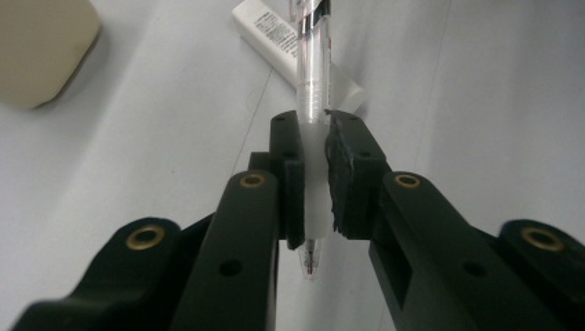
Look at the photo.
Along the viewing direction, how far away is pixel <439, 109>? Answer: roughly 6.4 in
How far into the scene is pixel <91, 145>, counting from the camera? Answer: roughly 6.9 in
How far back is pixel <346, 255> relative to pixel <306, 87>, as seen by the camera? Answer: roughly 2.1 in
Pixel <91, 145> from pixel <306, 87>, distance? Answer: roughly 5.8 in
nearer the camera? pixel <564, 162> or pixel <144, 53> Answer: pixel <564, 162>
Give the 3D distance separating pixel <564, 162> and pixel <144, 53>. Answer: roughly 9.7 in
